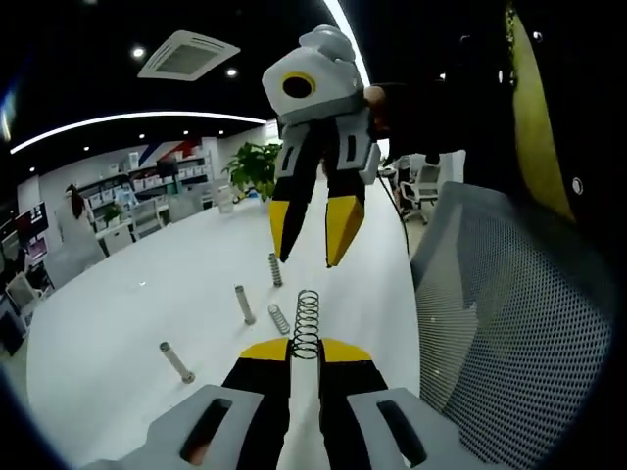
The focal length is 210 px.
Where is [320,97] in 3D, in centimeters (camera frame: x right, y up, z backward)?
(1.0, 11.7, -13.8)

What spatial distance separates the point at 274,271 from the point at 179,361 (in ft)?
0.696

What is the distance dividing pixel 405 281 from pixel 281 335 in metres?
0.211

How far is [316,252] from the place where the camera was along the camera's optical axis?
0.464 meters

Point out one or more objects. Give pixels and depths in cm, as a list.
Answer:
- loose spring [279, 317]: 26.4 cm

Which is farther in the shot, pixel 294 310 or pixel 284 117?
pixel 294 310

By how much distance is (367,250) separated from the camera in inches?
17.33

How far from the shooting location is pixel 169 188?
341.8cm

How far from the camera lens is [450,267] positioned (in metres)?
0.258

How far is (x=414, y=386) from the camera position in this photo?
144 mm

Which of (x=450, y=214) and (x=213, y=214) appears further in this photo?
(x=213, y=214)

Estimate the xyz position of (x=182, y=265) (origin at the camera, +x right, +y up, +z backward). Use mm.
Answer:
(-334, -62, -476)

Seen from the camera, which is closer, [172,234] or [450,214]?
[450,214]

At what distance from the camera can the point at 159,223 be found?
2.543 metres

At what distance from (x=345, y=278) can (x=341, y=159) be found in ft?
0.783

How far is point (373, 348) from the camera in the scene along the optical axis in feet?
0.666

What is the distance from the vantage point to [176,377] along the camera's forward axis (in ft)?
0.560

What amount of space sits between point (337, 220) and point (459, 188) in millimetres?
266
